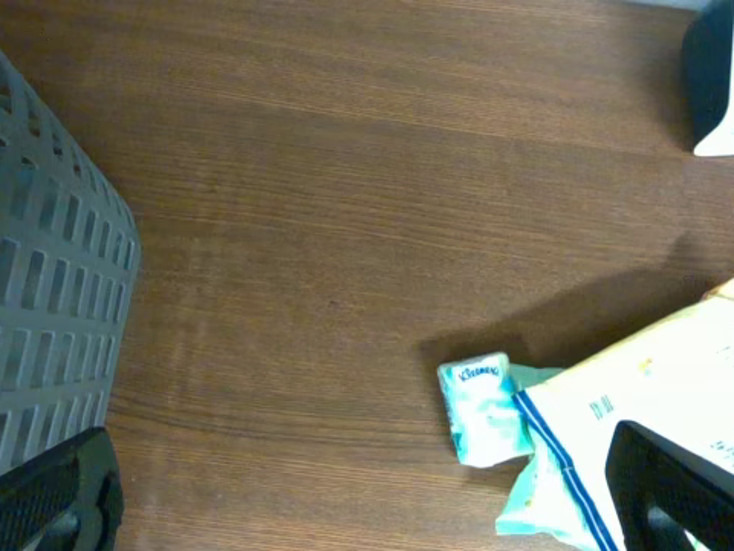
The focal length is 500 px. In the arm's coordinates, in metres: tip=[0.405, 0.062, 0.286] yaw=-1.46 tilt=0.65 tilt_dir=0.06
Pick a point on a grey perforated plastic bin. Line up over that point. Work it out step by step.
Grey perforated plastic bin: pixel (8, 239)
Where the gripper would land: (349, 393)
Offset right in the image ≈ -0.145 m
Offset up in the image ≈ 0.068 m
Image right, in the arm's axes = (cos(yaw), sin(yaw)) = (cos(-1.46), sin(-1.46)) = (0.111, -0.994)
Image up, in the arm's axes = (-sin(yaw), cos(yaw)) = (0.994, 0.111)
Move = offset right × image right + offset up × image up = -0.145 × (0.111, -0.994) + 0.068 × (0.994, 0.111) = (0.051, 0.152) m
New position = tip + move = (0.405, 0.062) + (0.051, 0.152) = (0.456, 0.214) m
Length of the move = √(0.051² + 0.152²) = 0.160 m
Already lined up (within 0.02 m)? 0.160 ≥ 0.02, so no
